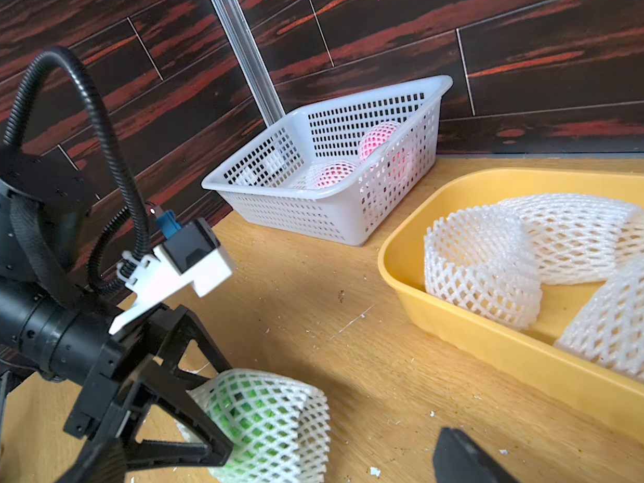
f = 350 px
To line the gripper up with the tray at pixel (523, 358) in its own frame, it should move 15.2cm to the right and 6.2cm down.
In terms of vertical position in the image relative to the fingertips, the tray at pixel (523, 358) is further up.
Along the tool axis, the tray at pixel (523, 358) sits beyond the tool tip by 10.3cm.
